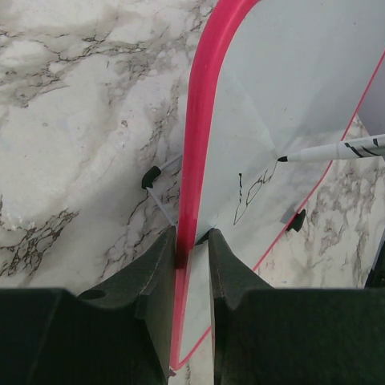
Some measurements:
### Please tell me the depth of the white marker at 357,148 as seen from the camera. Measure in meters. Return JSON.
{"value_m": 0.151}

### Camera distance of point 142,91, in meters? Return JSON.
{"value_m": 0.342}

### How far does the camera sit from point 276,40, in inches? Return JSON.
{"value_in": 4.0}

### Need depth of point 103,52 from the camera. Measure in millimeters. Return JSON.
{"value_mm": 327}

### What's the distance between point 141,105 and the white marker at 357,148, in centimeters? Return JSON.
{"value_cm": 24.1}

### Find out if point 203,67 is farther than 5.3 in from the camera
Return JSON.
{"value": false}

